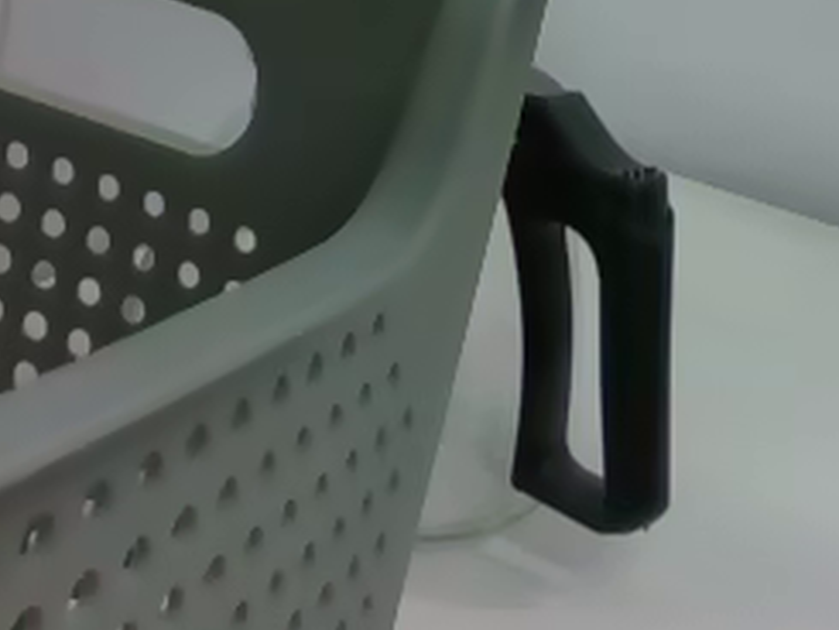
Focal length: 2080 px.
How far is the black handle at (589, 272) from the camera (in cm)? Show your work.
Real size: about 10.7 cm
Edge pixels: (589, 107), (589, 528)
Apparent size = 528 - 107 = 421 px
Depth = focal length * real size / apparent size = 2080 * 10.7 / 421 = 52.9 cm
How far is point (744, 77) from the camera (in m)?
0.936
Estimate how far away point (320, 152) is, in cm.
36.0
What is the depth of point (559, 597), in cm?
52.3
